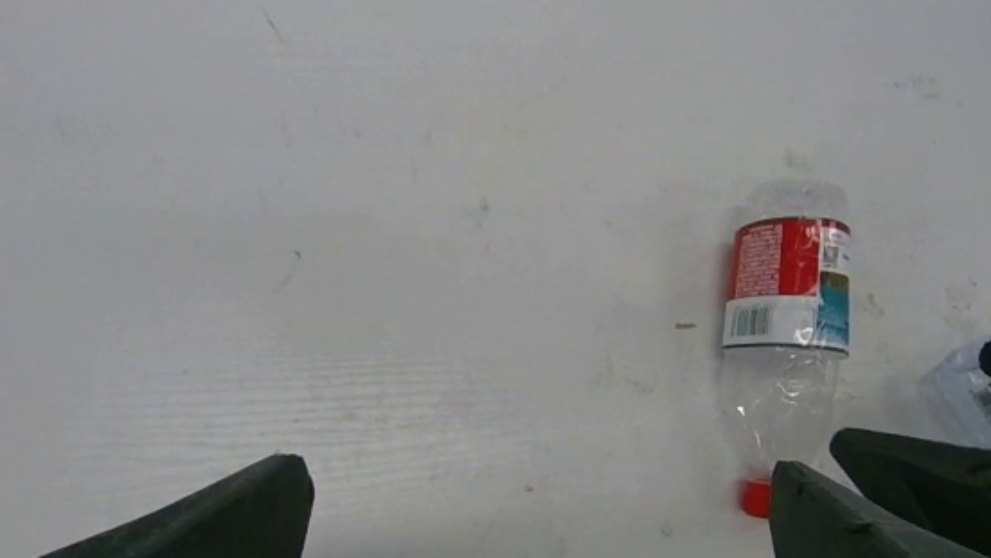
> What forward advance puts the fingertips level with the bottle at pixel (783,305)? No need to be exact.
Close to 196 mm.
> For alignment with the bottle at pixel (783,305), would you move the gripper left or right?
The answer is right.
